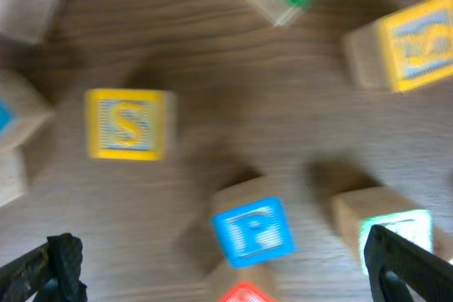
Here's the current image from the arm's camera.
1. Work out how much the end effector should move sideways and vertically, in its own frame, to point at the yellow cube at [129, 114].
3.7 cm to the left and 3.4 cm up.
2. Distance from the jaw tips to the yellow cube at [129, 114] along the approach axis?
About 4.5 cm.
